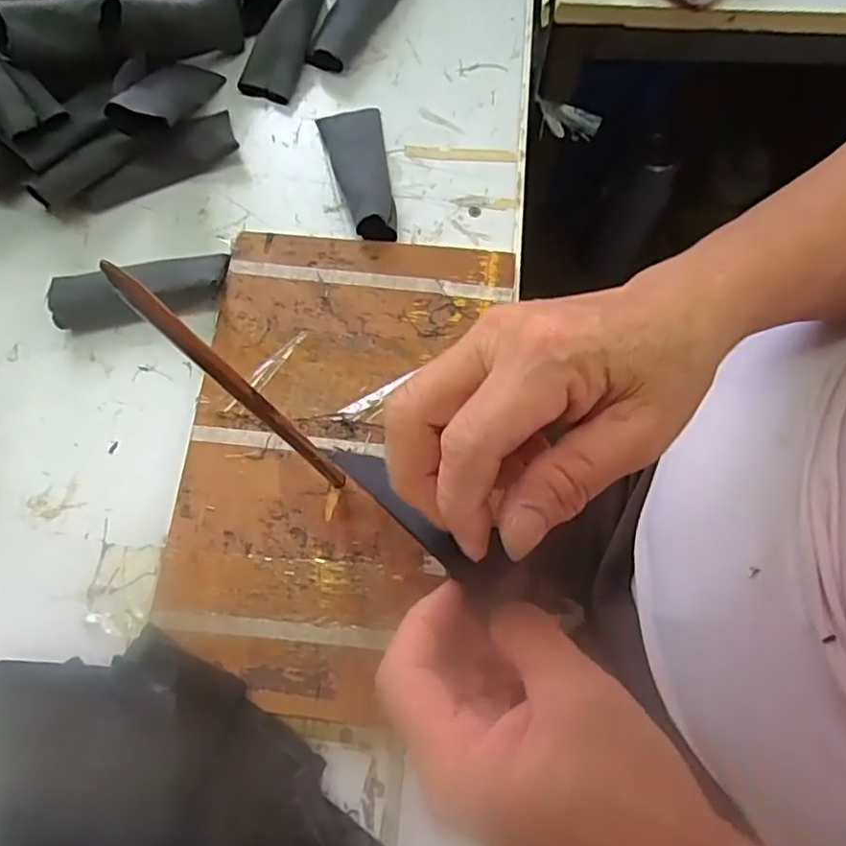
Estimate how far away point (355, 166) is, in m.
0.377
